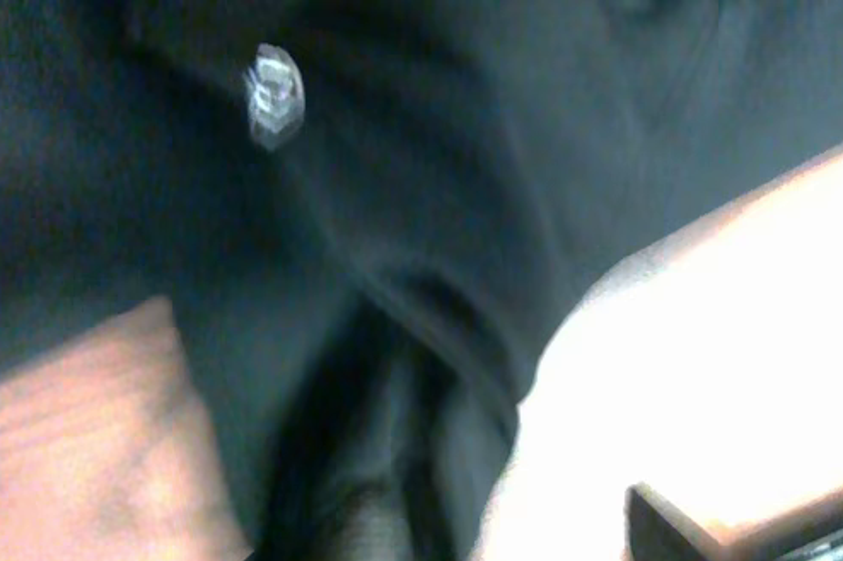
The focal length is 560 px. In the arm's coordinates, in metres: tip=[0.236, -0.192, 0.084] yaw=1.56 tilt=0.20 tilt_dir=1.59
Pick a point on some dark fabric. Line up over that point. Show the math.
Dark fabric: pixel (372, 261)
Where the gripper would land: (446, 291)
Gap right in the picture ≈ -0.021 m
Gap up in the picture ≈ 0.012 m
Picture right, in the arm's axes = (cos(yaw), sin(yaw)) = (cos(1.56), sin(1.56)) = (0.011, 1.000)
Picture up, in the arm's axes = (-sin(yaw), cos(yaw)) = (-1.000, 0.011)
Move = gap right × picture right + gap up × picture up = -0.021 × (0.011, 1.000) + 0.012 × (-1.000, 0.011) = (-0.012, -0.021) m
Target = tip + move = (0.236, -0.192) + (-0.012, -0.021) = (0.224, -0.213) m
Length of the move = √((-0.012)² + (-0.021)²) = 0.024 m
Already lined up (within 0.02 m)? 0.024 ≥ 0.02, so no
